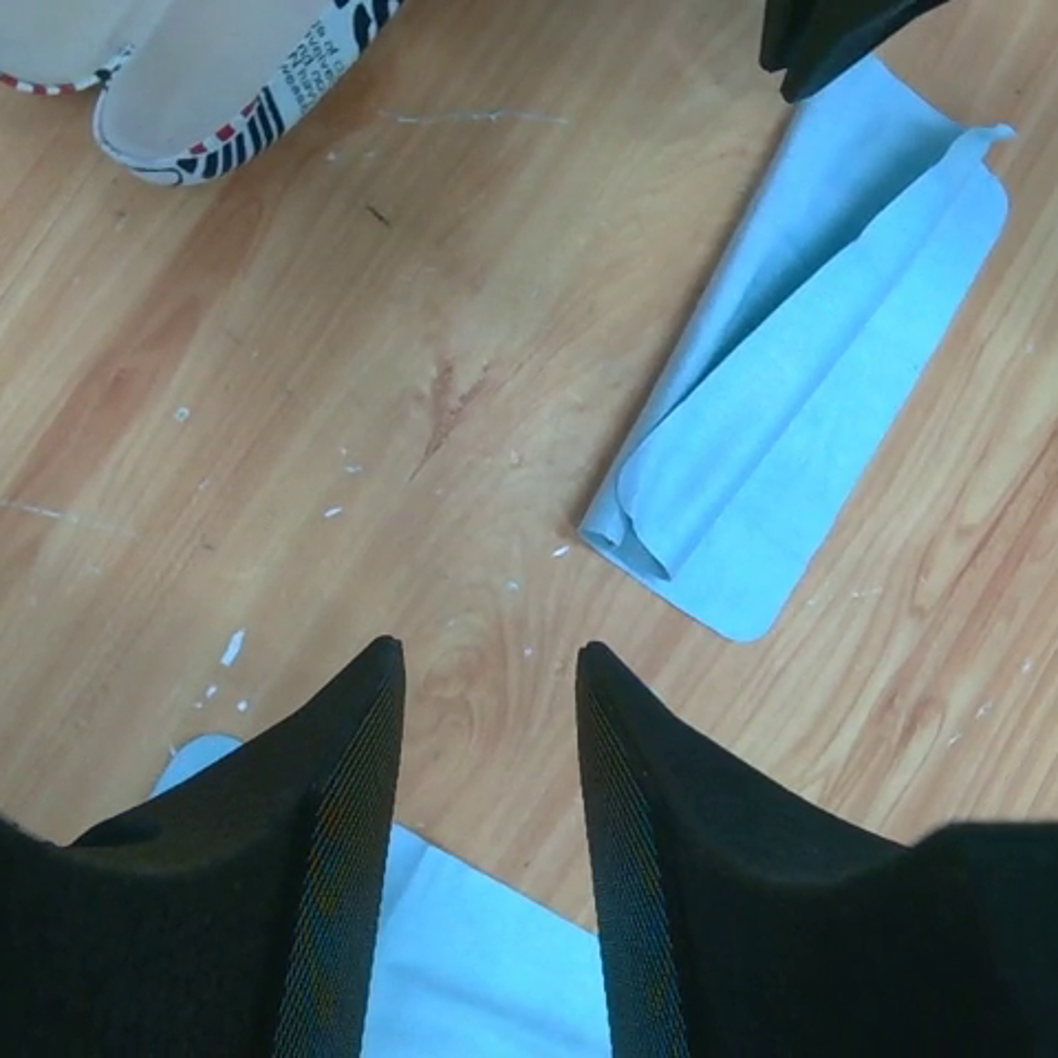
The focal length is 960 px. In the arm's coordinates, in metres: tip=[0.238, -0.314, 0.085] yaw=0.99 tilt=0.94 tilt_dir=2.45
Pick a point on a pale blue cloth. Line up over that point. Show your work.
Pale blue cloth: pixel (865, 241)
Where the gripper would land: (438, 636)
Gap right in the image ≈ 0.096 m
Gap up in the image ≈ 0.094 m
Image right, in the arm's axes = (cos(yaw), sin(yaw)) = (cos(0.99), sin(0.99)) = (0.549, 0.836)
Image up, in the arm's axes = (-sin(yaw), cos(yaw)) = (-0.836, 0.549)
Move = gap right × image right + gap up × image up = 0.096 × (0.549, 0.836) + 0.094 × (-0.836, 0.549) = (-0.026, 0.132) m
Goal = tip + move = (0.238, -0.314) + (-0.026, 0.132) = (0.212, -0.182) m
Length of the move = √((-0.026)² + 0.132²) = 0.135 m
Lined up before moving (within 0.02 m)? 0.135 ≥ 0.02, so no
